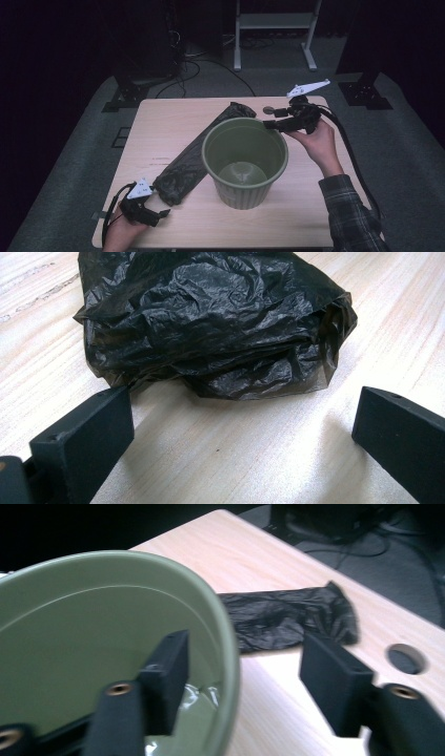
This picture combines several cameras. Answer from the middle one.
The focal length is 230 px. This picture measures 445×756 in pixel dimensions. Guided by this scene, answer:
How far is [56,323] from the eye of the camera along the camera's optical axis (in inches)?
4.92

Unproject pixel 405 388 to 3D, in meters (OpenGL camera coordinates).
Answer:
(0.087, -0.005, -0.108)

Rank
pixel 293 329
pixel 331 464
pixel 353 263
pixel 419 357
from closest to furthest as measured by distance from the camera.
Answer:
pixel 293 329 < pixel 331 464 < pixel 419 357 < pixel 353 263

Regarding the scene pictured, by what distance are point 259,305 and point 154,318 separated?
0.032 metres

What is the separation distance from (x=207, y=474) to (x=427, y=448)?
7.1 centimetres

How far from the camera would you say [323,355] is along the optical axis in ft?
0.270

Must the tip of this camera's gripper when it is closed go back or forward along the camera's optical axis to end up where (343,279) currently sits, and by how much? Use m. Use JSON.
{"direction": "forward", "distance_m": 0.027}

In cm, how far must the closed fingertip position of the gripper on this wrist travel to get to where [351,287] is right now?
9.6

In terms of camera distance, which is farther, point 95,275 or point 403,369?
point 403,369

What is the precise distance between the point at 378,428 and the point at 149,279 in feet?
0.298

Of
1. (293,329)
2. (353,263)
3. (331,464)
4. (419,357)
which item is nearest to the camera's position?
(293,329)

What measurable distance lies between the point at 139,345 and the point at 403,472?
0.293 ft

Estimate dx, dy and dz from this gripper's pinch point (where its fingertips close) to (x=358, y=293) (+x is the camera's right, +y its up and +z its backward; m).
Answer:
(0.071, 0.058, -0.021)

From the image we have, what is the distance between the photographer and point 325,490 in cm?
8.9

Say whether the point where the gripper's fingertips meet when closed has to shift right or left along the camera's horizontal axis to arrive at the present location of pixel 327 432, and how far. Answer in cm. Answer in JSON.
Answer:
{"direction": "right", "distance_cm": 3.6}

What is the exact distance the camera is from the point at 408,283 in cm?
13.9

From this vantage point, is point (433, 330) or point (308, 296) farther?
point (433, 330)

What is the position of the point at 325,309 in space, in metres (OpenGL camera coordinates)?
(0.033, 0.022, -0.074)

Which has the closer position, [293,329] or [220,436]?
[293,329]

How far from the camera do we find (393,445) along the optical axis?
0.232 ft

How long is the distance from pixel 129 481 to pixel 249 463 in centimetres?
4.8

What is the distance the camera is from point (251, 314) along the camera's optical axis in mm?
68

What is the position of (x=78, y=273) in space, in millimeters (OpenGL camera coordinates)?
(-91, 66, -142)

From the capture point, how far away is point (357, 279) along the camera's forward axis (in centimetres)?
14.1

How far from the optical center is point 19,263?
0.147 meters

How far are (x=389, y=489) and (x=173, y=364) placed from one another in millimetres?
96

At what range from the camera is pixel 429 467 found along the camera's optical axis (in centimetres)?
6.1
